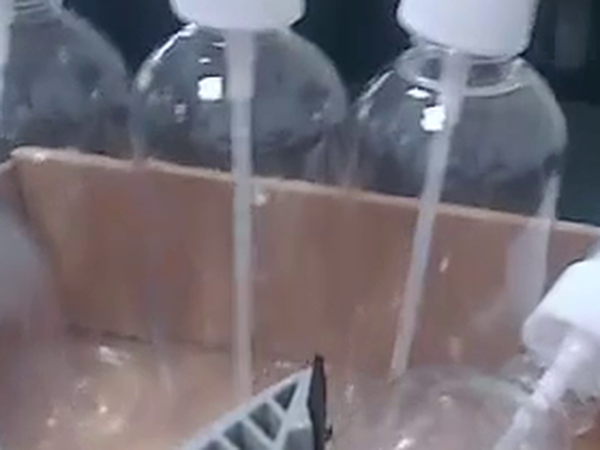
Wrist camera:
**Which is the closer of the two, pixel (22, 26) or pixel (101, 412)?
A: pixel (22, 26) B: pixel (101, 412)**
A: pixel (22, 26)

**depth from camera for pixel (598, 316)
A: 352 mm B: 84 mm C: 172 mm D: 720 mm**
C: 172 mm

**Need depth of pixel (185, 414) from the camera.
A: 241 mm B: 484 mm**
A: 241 mm

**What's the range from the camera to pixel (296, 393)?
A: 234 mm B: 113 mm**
B: 113 mm

